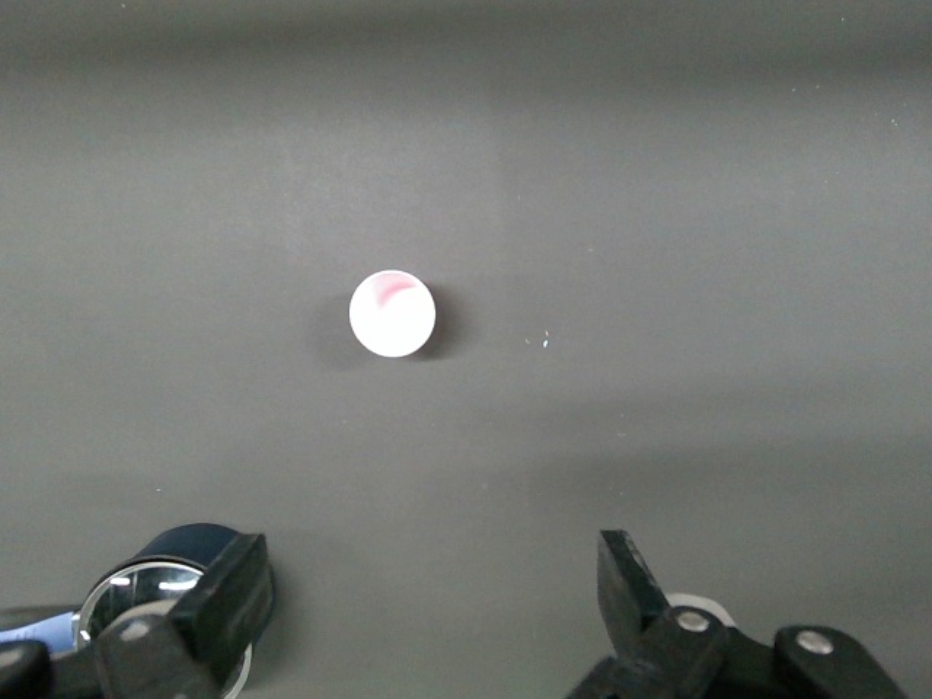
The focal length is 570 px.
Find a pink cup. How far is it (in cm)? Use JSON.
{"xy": [392, 315], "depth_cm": 51.8}
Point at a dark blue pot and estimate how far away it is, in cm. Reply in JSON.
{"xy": [160, 571], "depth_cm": 55.3}
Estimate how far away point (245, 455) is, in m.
0.605
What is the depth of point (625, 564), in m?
0.129
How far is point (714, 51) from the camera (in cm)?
53.9
